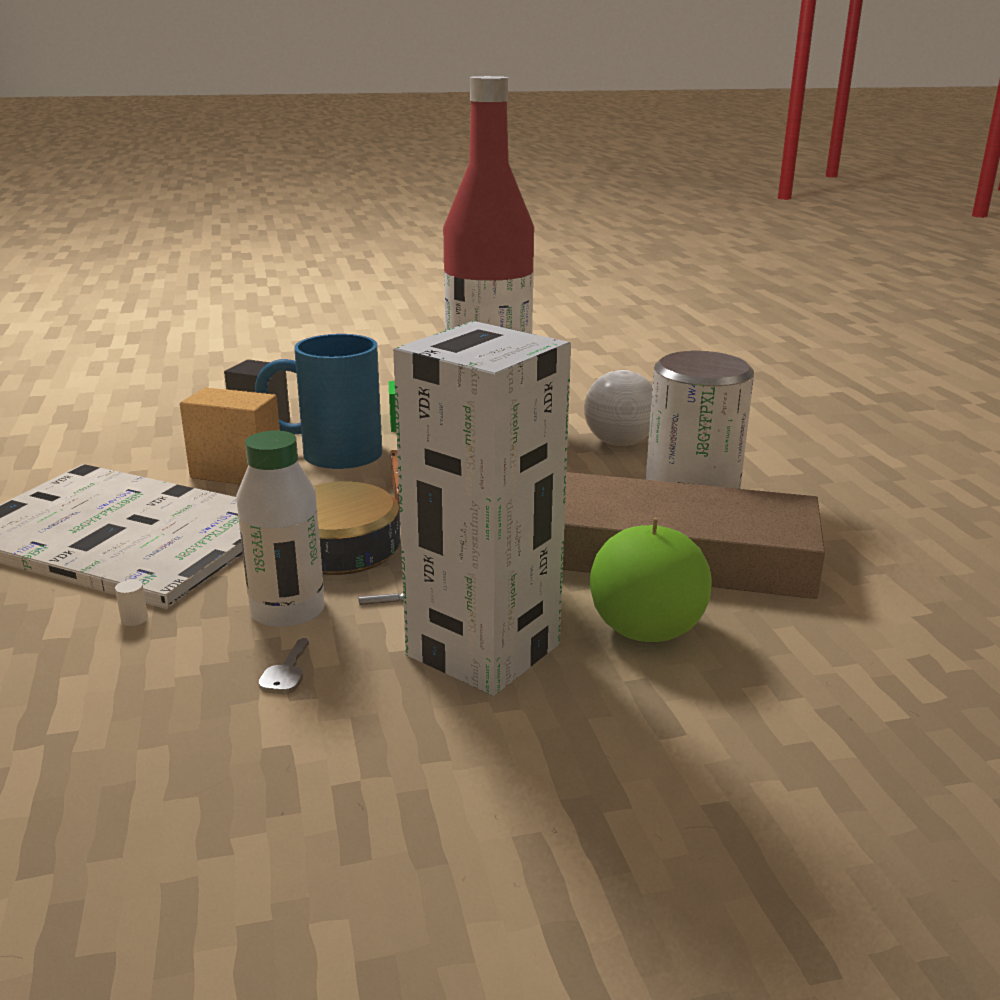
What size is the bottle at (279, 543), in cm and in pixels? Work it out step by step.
Actual span ≈ 12.1 cm
Edges: (270, 431), (287, 625)
Span in pixels = √((287 − 270)² + (625 − 431)²) = 195 px
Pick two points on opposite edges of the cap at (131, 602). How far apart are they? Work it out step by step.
Actual span ≈ 2.8 cm
Edges: (127, 580), (135, 624)
Span in pixels = √((135 − 127)² + (624 − 580)²) = 45 px
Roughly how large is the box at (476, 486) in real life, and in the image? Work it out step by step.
Actual span ≈ 20.2 cm
Edges: (469, 684), (483, 323)
Span in pixels = √((483 − 469)² + (684 − 323)²) = 361 px
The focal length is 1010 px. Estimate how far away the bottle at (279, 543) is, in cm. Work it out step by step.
Depth = focal length × actual span ÷ span in pixels = 1010 × 12.1 ÷ 195 = 62.7 cm
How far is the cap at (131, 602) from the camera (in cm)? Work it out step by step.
Depth = focal length × actual span ÷ span in pixels = 1010 × 2.8 ÷ 45 = 62.8 cm
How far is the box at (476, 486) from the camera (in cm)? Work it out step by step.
Depth = focal length × actual span ÷ span in pixels = 1010 × 20.2 ÷ 361 = 56.5 cm
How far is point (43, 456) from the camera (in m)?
0.87
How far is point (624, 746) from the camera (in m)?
0.53
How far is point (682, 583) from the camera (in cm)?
58.4
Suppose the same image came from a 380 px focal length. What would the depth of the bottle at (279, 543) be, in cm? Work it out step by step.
Depth = focal length × actual span ÷ span in pixels = 380 × 12.1 ÷ 195 = 23.6 cm
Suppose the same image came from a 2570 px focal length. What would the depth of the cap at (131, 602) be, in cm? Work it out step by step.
Depth = focal length × actual span ÷ span in pixels = 2570 × 2.8 ÷ 45 = 159.9 cm
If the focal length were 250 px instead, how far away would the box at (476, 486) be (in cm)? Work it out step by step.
Depth = focal length × actual span ÷ span in pixels = 250 × 20.2 ÷ 361 = 14.0 cm
